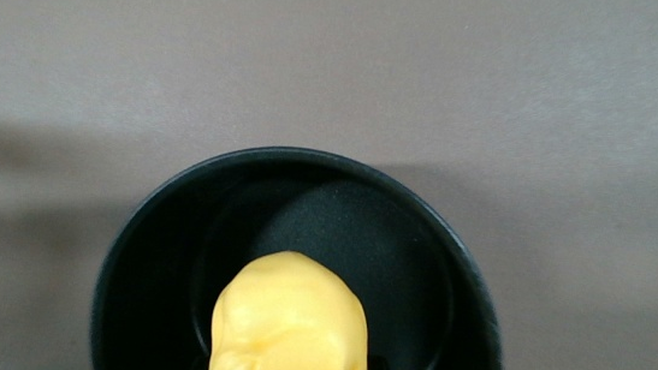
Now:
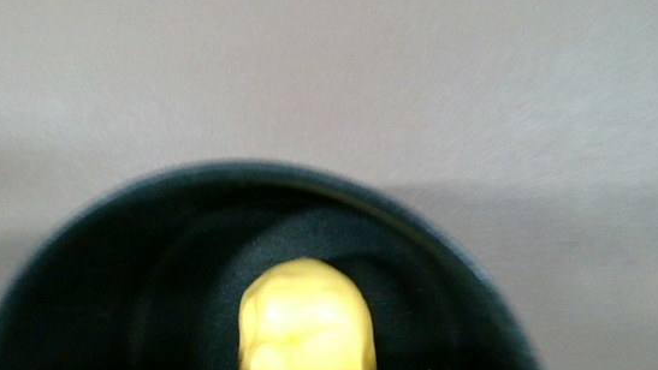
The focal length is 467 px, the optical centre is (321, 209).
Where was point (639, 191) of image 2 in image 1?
[633, 167]
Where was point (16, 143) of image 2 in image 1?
[120, 116]
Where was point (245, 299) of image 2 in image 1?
moved
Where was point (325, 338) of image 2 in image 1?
moved
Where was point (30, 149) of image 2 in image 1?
[132, 121]
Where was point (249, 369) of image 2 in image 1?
moved
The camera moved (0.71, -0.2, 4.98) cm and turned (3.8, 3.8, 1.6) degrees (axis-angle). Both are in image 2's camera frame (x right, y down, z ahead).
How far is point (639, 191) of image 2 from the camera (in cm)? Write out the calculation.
In image 1: (633, 167)
Lens distortion: small
Corrected for the turn = (633, 167) rotated by (-3.8, -3.8, -1.6) degrees = (588, 191)
Parallax in x = 588 - 639 = -51 px
Pixels from centre = 588 - 321 = 267 px
Depth = (focal length × move right - pixels from centre × move ahead) / parallax = (467 × 0.71 - 267 × 4.98) / (-51) = (331.57 - 1329.66) / (-51) = -998.09 / (-51) = 19.6 cm
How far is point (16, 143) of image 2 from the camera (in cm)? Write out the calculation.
In image 1: (120, 116)
Lens distortion: small
Corrected for the turn = (120, 116) rotated by (-3.8, -3.8, -1.6) degrees = (82, 152)
Parallax in x = 82 - 16 = 66 px
Pixels from centre = 82 - 321 = -239 px
Depth = (focal length × move right - pixels from centre × move ahead) / parallax = (467 × 0.71 - (-239) × 4.98) / 66 = (331.57 - (-1190.22)) / 66 = 1521.79 / 66 = 23.1 cm
